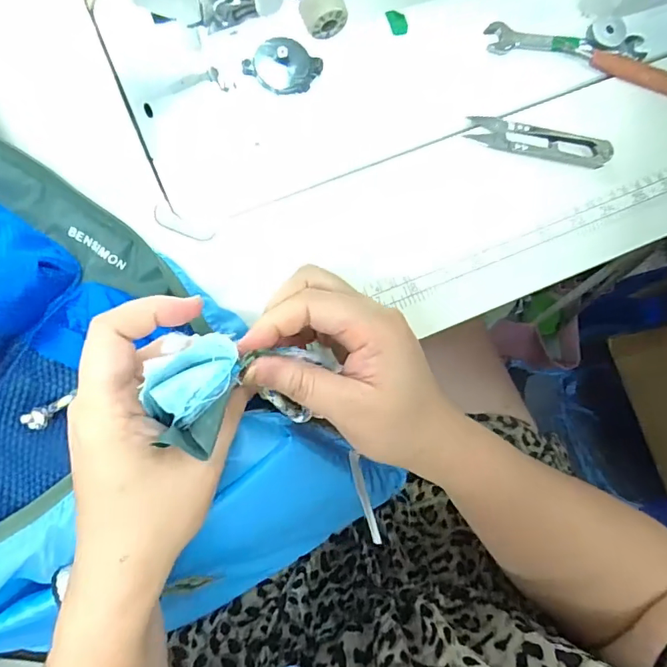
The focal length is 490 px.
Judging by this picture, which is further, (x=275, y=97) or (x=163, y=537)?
(x=275, y=97)

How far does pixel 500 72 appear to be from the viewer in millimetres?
351

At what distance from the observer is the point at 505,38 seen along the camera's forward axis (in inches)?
13.73

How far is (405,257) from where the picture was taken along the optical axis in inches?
12.64

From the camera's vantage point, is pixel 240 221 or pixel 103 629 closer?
pixel 103 629

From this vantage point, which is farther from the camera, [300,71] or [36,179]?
[300,71]

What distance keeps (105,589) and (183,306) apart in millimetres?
124

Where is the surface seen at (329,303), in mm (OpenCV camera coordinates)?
(-2, -14, 222)

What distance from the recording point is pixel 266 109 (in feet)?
1.076

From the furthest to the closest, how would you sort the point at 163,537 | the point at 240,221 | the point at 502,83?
the point at 502,83
the point at 240,221
the point at 163,537

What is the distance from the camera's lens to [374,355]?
219mm

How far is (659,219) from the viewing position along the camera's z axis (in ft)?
1.119

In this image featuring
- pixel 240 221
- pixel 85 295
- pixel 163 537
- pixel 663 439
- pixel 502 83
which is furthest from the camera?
pixel 663 439

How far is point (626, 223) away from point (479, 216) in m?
0.106

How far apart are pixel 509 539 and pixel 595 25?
0.369 metres

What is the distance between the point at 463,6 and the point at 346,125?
4.97 inches

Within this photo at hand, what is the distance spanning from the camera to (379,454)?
0.233 metres

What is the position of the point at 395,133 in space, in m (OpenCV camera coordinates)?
(0.043, -0.139, 0.337)

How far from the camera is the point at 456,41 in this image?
1.147 feet

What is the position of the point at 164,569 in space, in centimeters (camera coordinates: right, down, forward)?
(-7.5, 10.4, 21.4)

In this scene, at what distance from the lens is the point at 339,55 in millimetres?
336

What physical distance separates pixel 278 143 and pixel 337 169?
0.043 m

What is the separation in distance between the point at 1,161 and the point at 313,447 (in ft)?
0.821
